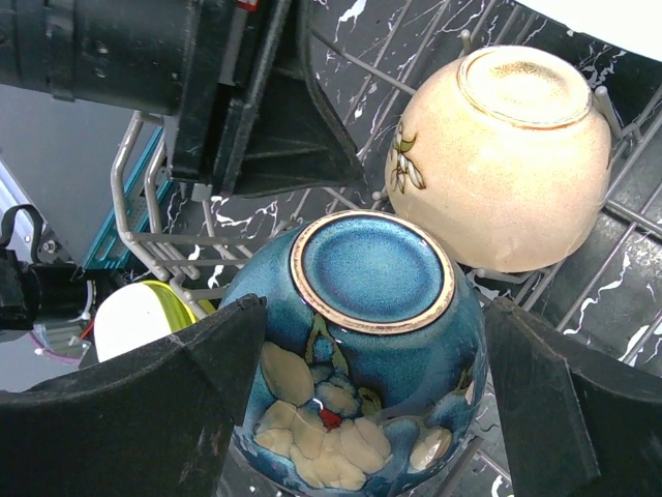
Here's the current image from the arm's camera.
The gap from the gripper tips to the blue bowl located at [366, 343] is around 1.3 centimeters.
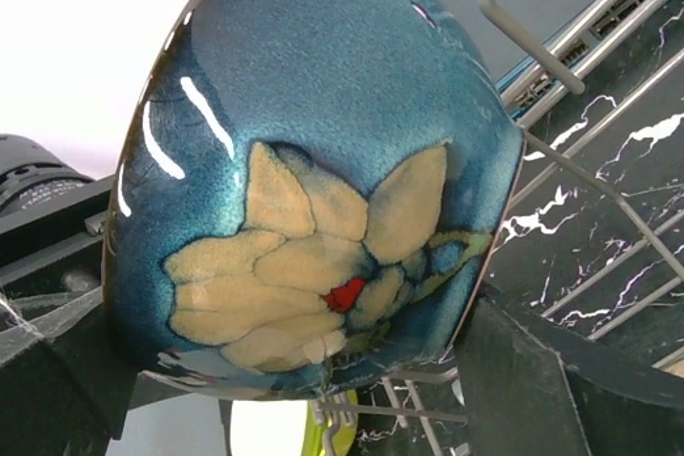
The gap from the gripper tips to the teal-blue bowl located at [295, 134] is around 6.6 centimeters.
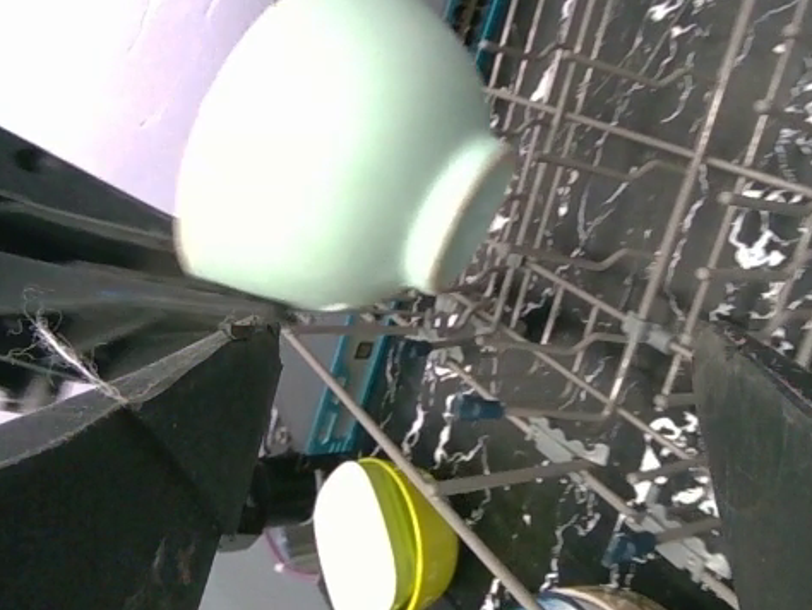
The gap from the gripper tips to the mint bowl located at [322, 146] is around 7.6 centimeters.
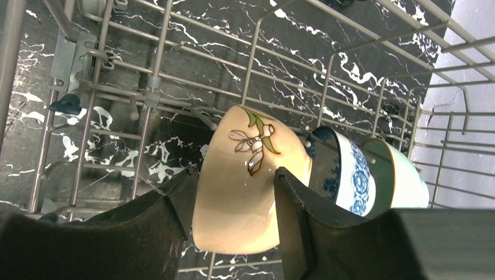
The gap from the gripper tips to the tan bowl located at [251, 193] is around 1.8 centimeters.
